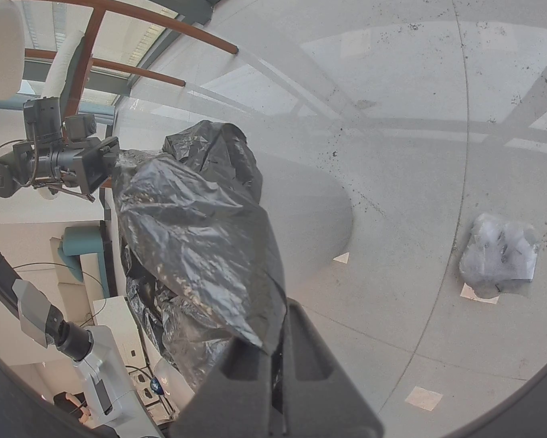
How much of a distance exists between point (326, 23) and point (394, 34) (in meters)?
0.154

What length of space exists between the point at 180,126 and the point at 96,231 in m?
2.619

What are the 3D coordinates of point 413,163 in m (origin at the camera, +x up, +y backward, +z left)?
(0.079, -0.264, -0.210)

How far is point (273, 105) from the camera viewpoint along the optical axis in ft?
1.387

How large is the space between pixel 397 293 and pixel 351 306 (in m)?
0.088

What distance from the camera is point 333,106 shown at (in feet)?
1.100

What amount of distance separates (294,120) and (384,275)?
0.336 m

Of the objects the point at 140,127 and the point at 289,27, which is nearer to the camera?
the point at 289,27

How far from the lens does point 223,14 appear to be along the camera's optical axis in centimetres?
53.1

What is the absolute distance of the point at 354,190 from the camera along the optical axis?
0.331 m

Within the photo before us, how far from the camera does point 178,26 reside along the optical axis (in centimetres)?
35.1

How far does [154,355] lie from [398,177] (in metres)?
2.028

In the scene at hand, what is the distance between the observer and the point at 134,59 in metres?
1.092

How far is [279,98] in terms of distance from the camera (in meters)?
0.412

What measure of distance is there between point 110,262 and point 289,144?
3028mm

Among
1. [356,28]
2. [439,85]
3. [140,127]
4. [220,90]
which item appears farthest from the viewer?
[140,127]

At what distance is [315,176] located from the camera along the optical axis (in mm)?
374

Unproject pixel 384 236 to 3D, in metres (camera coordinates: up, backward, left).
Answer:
(-0.031, -0.306, -0.177)

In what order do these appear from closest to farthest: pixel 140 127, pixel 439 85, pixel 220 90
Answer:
pixel 439 85, pixel 220 90, pixel 140 127

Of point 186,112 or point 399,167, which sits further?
point 186,112

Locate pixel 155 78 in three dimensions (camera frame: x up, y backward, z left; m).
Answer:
(0.522, -0.621, 0.462)

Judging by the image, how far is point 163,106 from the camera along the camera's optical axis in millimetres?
865
